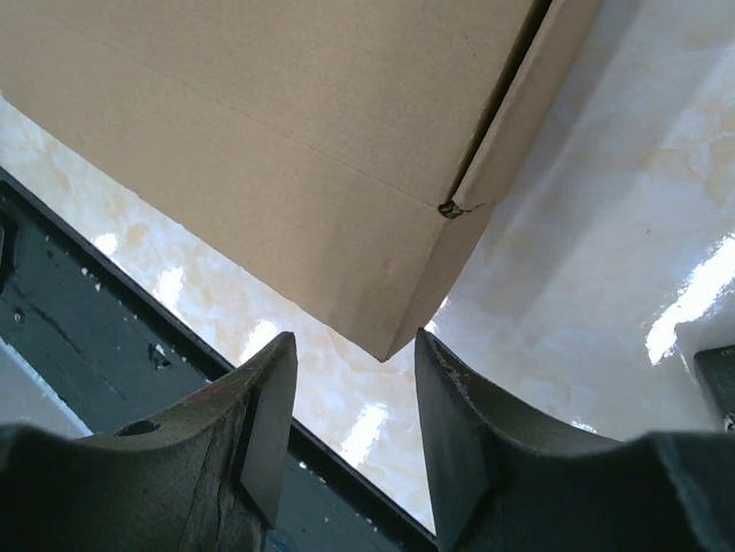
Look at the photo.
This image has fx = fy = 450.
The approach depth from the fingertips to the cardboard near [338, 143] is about 4.1 cm.
